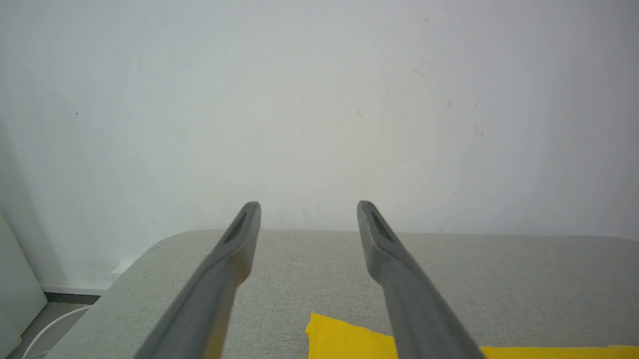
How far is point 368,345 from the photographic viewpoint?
25.4 centimetres

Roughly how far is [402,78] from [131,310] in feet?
2.058

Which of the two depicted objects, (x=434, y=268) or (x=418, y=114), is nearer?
(x=434, y=268)

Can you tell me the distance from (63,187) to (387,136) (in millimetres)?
852

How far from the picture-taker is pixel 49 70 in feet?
1.682

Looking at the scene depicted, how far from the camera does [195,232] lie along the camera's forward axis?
0.524m

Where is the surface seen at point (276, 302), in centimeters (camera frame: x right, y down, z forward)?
(-5.5, 14.6, 31.6)

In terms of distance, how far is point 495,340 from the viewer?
265 mm

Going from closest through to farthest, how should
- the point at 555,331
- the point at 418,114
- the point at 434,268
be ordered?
the point at 555,331 → the point at 434,268 → the point at 418,114

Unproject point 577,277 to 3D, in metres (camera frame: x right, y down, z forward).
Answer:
(0.415, 0.139, 0.369)

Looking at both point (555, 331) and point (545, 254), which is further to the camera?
point (545, 254)

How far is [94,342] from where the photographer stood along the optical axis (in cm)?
26.7

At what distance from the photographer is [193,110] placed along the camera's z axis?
55.2cm

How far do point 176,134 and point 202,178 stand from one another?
0.387 feet

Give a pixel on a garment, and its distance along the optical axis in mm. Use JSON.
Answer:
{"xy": [349, 344], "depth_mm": 257}

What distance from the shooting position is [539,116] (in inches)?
22.00

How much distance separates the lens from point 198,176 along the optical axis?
611mm

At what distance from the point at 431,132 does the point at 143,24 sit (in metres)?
0.670
